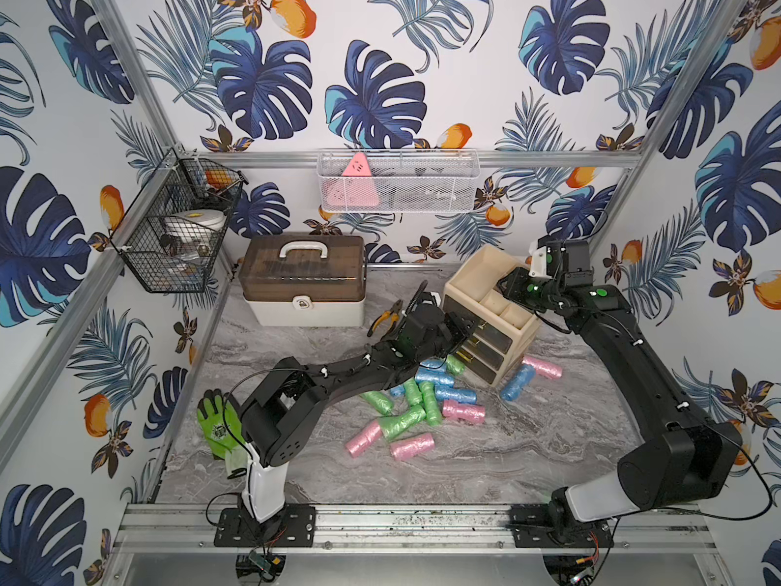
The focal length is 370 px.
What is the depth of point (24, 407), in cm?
51.6
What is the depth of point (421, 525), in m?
0.772
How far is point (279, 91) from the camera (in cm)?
84.4
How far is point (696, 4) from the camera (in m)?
0.720
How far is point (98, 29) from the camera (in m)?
0.716
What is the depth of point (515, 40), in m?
0.771
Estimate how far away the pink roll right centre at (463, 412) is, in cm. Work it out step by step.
Actual size ≈ 10.7 cm
Edge pixels: (441, 408), (485, 416)
Size in the image = √((485 - 441)² + (416 - 408)²) = 45 px
Depth = focal length × actual size / size in the image = 370 × 10.7 / 45 = 88.0 cm
